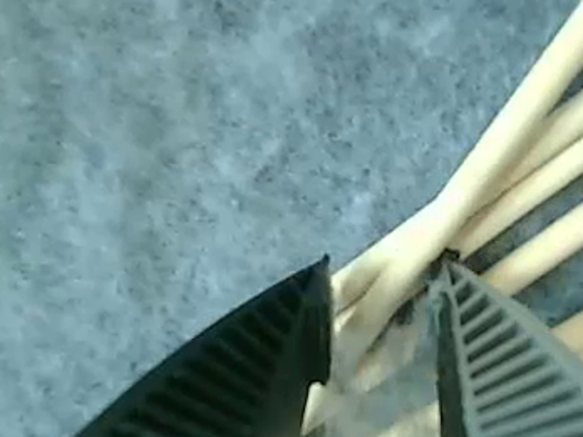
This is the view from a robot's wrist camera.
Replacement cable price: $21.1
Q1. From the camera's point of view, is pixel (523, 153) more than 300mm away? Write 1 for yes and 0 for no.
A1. 0

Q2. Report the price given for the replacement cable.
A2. The replacement cable is priced at $21.1.

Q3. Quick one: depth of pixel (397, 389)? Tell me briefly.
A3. 137mm or so.

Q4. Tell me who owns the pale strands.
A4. Can't tell from the photo

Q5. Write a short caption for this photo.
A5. Gripper jaws around pale cords

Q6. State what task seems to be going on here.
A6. A gripper seems to be grasping or positioning itself around some cream-coloured, cable-like strands.

